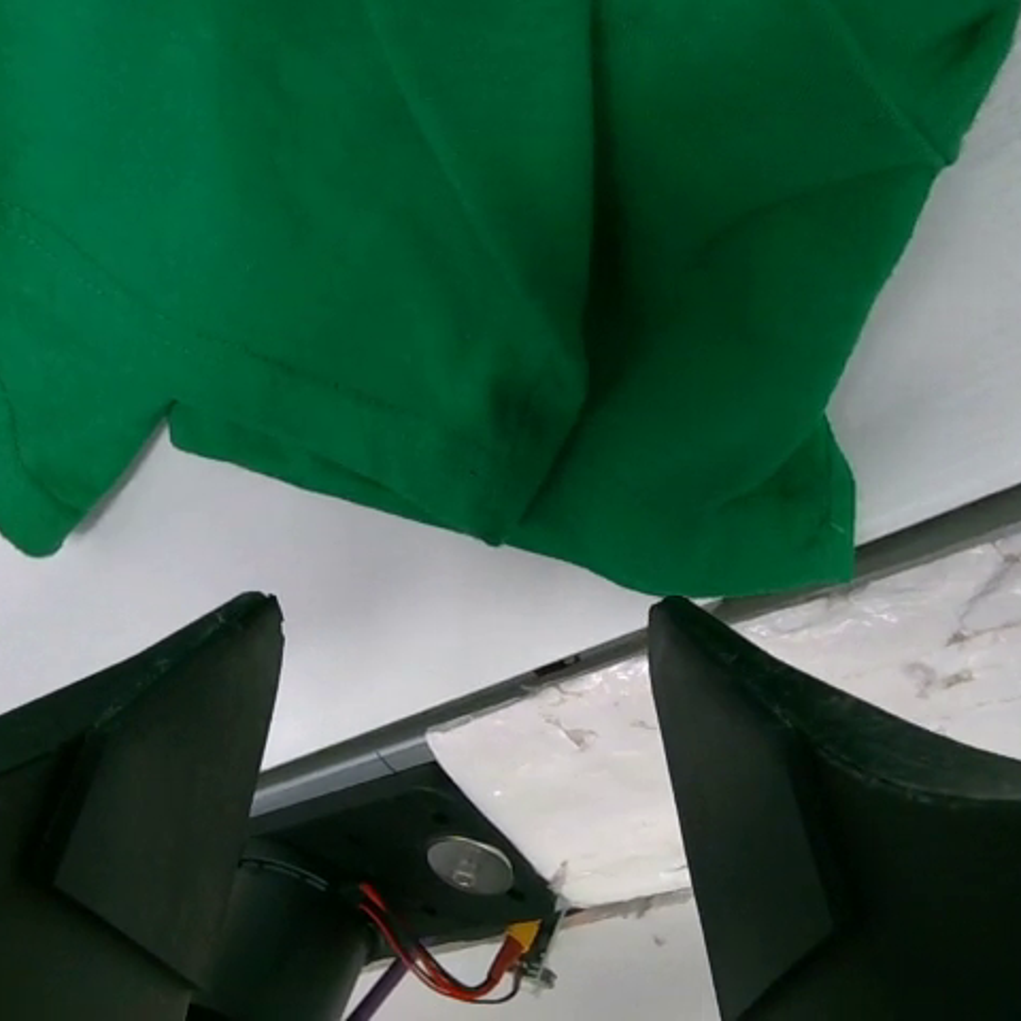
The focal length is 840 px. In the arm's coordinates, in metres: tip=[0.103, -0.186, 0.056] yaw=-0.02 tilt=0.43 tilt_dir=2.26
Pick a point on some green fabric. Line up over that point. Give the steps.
Green fabric: at (503, 271)
Going straight down, the gripper lands at: (519, 499)
Offset right in the image ≈ 0.001 m
Offset up in the image ≈ 0.055 m
Image right, in the arm's axes = (cos(yaw), sin(yaw)) = (cos(-0.02), sin(-0.02)) = (1.000, -0.020)
Image up, in the arm's axes = (-sin(yaw), cos(yaw)) = (0.020, 1.000)
Move = offset right × image right + offset up × image up = 0.001 × (1.000, -0.020) + 0.055 × (0.020, 1.000) = (0.002, 0.055) m
Target = tip + move = (0.103, -0.186) + (0.002, 0.055) = (0.105, -0.131) m
Distance to move = √(0.002² + 0.055²) = 0.055 m
Lined up before moving (within 0.02 m)? 0.055 ≥ 0.02, so no
